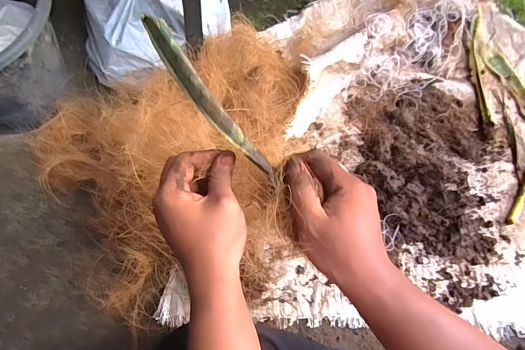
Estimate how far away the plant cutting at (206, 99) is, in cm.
30.0
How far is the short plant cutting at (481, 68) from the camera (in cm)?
71.2
